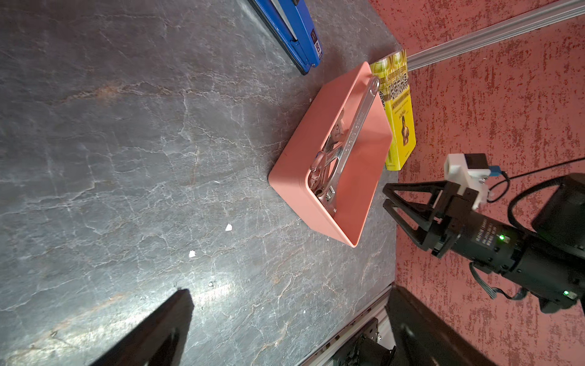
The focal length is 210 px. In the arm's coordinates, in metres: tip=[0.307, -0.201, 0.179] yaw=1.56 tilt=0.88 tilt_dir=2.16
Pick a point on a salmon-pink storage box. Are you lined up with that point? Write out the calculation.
Salmon-pink storage box: at (294, 164)
Going straight down, the gripper lands at: (175, 231)
Offset right in the image: about 0.126 m
Offset up in the image: about 0.068 m
Image right, in the arm's axes = (cos(yaw), sin(yaw)) = (cos(1.56), sin(1.56)) = (0.011, 1.000)
Image up, in the arm's axes = (-sin(yaw), cos(yaw)) = (-1.000, 0.011)
Move = offset right * image right + offset up * image up = 0.126 * (0.011, 1.000) + 0.068 * (-1.000, 0.011) = (-0.067, 0.127) m
Target = tip + move = (0.307, -0.201) + (-0.067, 0.127) = (0.240, -0.074) m
Length of the move = sqrt((-0.067)^2 + 0.127^2) = 0.144 m
Lined up (within 0.02 m)? 0.144 >= 0.02, so no
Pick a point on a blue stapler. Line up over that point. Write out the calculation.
Blue stapler: at (292, 28)
Going straight down, the gripper lands at: (175, 231)
Offset right in the image: about 0.147 m
Offset up in the image: about 0.255 m
Image right, in the arm's axes = (cos(yaw), sin(yaw)) = (cos(1.56), sin(1.56)) = (0.011, 1.000)
Image up, in the arm's axes = (-sin(yaw), cos(yaw)) = (-1.000, 0.011)
Move = offset right * image right + offset up * image up = 0.147 * (0.011, 1.000) + 0.255 * (-1.000, 0.011) = (-0.253, 0.150) m
Target = tip + move = (0.307, -0.201) + (-0.253, 0.150) = (0.054, -0.051) m
Length of the move = sqrt((-0.253)^2 + 0.150^2) = 0.294 m
Lined up before the move (within 0.02 m)? 0.294 >= 0.02, so no
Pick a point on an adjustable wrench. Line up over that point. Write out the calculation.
Adjustable wrench: at (354, 127)
Going straight down, the gripper lands at: (175, 231)
Offset right in the image: about 0.217 m
Offset up in the image: about 0.122 m
Image right, in the arm's axes = (cos(yaw), sin(yaw)) = (cos(1.56), sin(1.56)) = (0.011, 1.000)
Image up, in the arm's axes = (-sin(yaw), cos(yaw)) = (-1.000, 0.011)
Move = offset right * image right + offset up * image up = 0.217 * (0.011, 1.000) + 0.122 * (-1.000, 0.011) = (-0.120, 0.218) m
Target = tip + move = (0.307, -0.201) + (-0.120, 0.218) = (0.187, 0.017) m
Length of the move = sqrt((-0.120)^2 + 0.218^2) = 0.249 m
Lined up before the move (within 0.02 m)? 0.249 >= 0.02, so no
